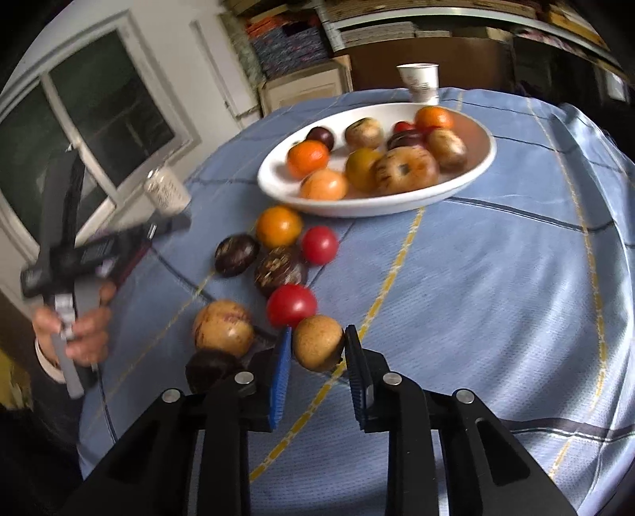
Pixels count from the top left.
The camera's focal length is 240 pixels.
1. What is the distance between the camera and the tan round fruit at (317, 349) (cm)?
11.1
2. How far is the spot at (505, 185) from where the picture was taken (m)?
0.173
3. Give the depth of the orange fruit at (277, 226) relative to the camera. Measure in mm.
186
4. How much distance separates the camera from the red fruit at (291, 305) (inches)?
5.6
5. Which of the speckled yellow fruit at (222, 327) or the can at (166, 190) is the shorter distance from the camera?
speckled yellow fruit
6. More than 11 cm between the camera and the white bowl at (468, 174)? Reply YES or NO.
YES
